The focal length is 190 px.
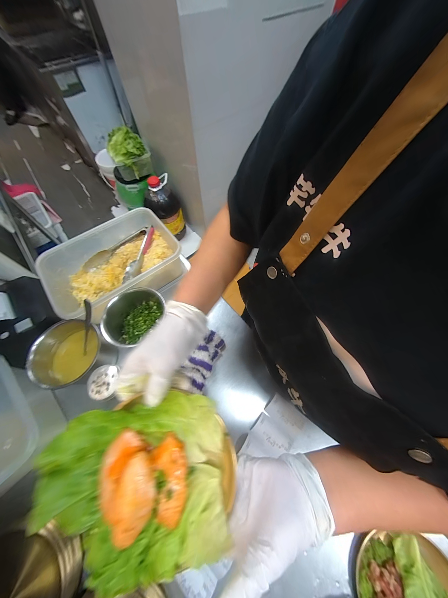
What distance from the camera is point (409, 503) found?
0.671 feet

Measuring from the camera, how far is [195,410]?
0.743 feet

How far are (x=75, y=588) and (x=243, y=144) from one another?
1840 mm

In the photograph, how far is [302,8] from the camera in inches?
33.38

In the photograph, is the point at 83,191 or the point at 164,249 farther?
the point at 83,191

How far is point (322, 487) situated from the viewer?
0.660ft

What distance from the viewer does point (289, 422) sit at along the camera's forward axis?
0.398m

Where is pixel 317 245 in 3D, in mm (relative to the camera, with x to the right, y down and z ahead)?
(79, -45, 161)

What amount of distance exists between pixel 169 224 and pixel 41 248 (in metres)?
0.925

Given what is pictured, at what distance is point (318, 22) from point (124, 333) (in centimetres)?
164.3

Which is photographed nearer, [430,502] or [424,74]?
[424,74]

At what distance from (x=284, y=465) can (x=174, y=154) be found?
1.694 m

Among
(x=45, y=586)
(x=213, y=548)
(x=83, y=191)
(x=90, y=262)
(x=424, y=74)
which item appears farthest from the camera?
(x=83, y=191)

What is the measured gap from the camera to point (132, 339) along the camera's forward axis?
0.451 metres

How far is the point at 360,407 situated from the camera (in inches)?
6.54

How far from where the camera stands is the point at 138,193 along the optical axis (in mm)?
1454

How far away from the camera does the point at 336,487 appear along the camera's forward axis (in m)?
0.206

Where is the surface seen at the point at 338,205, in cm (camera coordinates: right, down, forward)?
(8.6, -7.1, 14.4)

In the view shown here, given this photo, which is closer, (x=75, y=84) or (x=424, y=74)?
(x=424, y=74)

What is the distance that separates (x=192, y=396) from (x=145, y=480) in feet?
0.286

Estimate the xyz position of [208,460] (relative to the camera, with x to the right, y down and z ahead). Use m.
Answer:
(-0.018, 0.181, 0.213)

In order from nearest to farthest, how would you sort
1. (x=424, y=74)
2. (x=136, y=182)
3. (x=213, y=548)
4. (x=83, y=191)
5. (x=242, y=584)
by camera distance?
1. (x=424, y=74)
2. (x=242, y=584)
3. (x=213, y=548)
4. (x=136, y=182)
5. (x=83, y=191)

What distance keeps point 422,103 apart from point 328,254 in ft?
0.303
